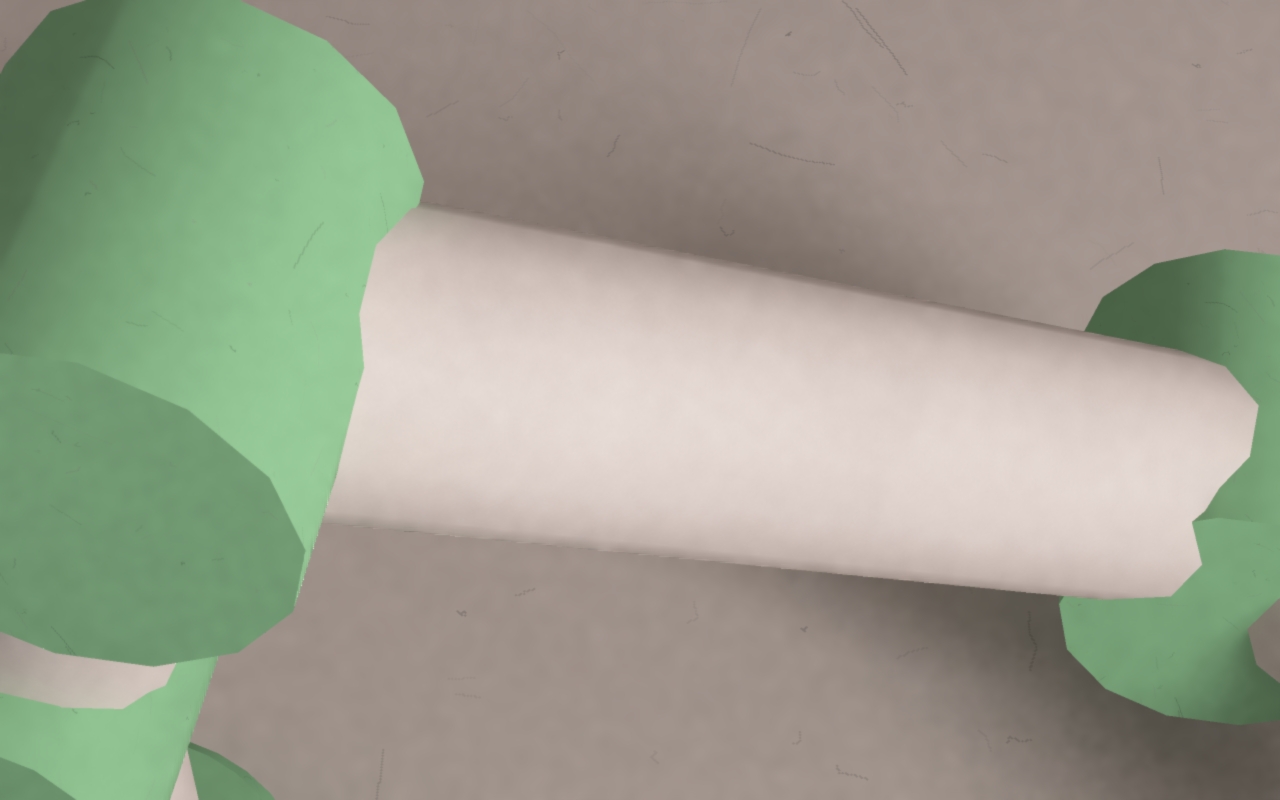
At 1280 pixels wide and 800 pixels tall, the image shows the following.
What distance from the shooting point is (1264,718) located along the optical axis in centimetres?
73.6

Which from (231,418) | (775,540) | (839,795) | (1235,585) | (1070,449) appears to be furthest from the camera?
(839,795)

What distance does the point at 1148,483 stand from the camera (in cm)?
66.3

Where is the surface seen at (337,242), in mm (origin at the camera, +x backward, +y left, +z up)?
(-502, 59, 31)

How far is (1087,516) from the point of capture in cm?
65.3

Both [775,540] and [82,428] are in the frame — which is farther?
[775,540]

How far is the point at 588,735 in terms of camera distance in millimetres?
786

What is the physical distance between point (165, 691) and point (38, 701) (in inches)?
1.52

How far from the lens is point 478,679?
80.0 cm

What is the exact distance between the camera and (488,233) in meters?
0.55

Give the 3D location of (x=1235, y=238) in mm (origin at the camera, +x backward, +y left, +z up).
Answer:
(-930, -216, 58)

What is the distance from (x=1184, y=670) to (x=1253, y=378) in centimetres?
8.6

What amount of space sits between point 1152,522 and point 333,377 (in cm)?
26.2

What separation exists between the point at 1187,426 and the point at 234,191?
0.964 ft

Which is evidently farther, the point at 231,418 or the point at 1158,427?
the point at 1158,427

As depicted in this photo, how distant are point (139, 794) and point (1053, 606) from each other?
34.2 cm

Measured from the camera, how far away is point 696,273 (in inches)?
22.99

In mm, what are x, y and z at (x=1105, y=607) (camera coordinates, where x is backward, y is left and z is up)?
(-711, -129, -57)

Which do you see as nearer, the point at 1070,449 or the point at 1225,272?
the point at 1070,449

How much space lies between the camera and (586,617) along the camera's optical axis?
2.676 ft

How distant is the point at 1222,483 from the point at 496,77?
1.300 feet

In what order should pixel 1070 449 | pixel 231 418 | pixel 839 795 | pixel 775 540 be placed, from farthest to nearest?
pixel 839 795, pixel 1070 449, pixel 775 540, pixel 231 418

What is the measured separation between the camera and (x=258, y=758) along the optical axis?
2.558 ft
